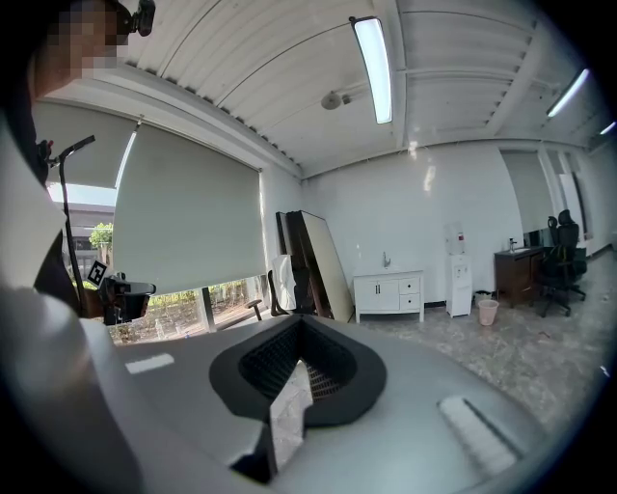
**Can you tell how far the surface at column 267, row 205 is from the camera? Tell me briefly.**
I'd estimate 2.15 m.

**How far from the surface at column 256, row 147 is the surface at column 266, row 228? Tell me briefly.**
Roughly 1.22 m in a straight line.

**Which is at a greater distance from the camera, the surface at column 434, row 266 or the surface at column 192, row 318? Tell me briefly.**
The farther one is the surface at column 434, row 266.

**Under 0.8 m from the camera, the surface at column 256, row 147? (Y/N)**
N

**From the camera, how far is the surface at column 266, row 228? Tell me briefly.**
I'd say 2.14 m.

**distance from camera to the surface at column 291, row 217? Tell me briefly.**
It's roughly 2.15 m from the lens.

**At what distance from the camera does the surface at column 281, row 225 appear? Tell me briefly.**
Maybe 2.10 m.

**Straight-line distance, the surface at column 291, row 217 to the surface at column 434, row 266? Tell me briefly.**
Roughly 2.45 m in a straight line.

